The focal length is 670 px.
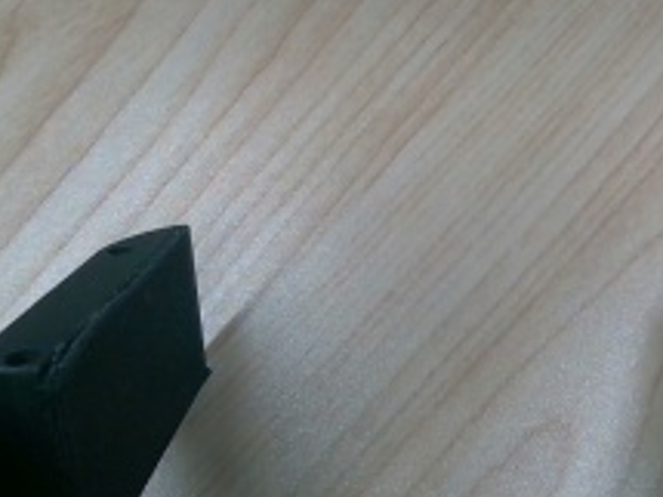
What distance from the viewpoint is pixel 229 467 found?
97 millimetres

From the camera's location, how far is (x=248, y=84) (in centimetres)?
12.8

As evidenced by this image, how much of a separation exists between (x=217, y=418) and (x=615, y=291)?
0.211ft

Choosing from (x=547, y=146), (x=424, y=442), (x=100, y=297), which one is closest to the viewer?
(x=100, y=297)

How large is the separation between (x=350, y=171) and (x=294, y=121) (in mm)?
15

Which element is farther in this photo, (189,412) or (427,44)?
(427,44)

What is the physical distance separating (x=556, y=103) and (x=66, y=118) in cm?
9.0

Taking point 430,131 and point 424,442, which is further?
point 430,131

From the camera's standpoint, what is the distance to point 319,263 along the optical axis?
0.110 m

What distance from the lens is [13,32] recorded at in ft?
0.458

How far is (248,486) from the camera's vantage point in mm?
95

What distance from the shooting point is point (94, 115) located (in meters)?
0.128

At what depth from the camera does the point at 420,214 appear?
11.2 cm

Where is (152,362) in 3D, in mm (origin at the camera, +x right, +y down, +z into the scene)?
(-21, 13, 81)

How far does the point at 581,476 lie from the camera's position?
90 mm

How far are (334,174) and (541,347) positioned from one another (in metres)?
0.046

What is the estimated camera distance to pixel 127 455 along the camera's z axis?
0.076 meters

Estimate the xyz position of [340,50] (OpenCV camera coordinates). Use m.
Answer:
(0.002, -0.038, 0.129)

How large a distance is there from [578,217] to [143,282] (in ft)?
0.228

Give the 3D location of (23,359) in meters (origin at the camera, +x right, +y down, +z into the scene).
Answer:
(-0.029, 0.010, 0.066)

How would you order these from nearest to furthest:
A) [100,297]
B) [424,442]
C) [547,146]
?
[100,297]
[424,442]
[547,146]

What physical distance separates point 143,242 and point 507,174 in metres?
0.061
